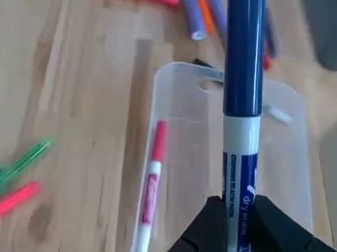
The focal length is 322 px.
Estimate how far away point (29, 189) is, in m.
0.280
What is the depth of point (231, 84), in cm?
9.2
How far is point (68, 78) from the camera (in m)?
0.338
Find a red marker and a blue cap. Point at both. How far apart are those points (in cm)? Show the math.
Red marker: pixel (149, 194), depth: about 29.7 cm
Blue cap: pixel (243, 36), depth: about 8.9 cm
Gap across the image: about 9.5 cm
Depth gap = 29.7 - 8.9 = 20.8 cm
Straight-line distance = sqrt(gap across the image^2 + depth gap^2) = sqrt(9.5^2 + 20.8^2) = 22.9 cm
